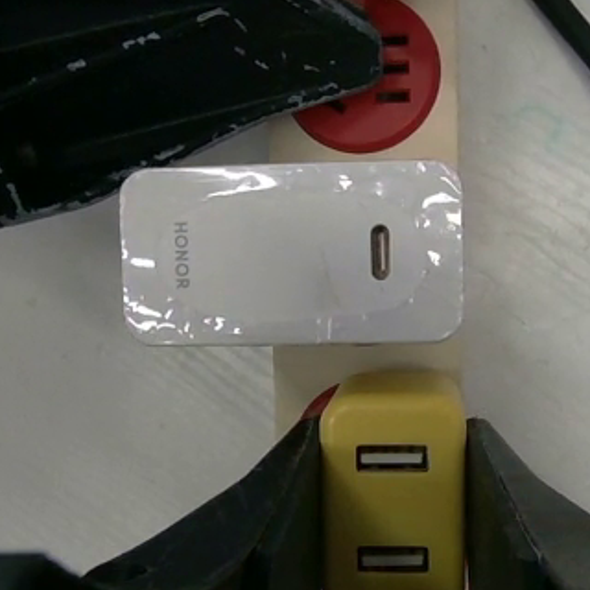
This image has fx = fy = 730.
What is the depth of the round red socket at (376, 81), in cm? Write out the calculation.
Physical span: about 3.4 cm
Opposite edges: (347, 152), (408, 8)
Span in pixels = sqrt((408 - 347)^2 + (152 - 8)^2) = 156 px
Distance from the camera = focal length * physical span / span in pixels = 730 * 3.4 / 156 = 15.9 cm
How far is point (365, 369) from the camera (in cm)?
16.0
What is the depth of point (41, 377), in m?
0.21
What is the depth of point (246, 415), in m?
0.20
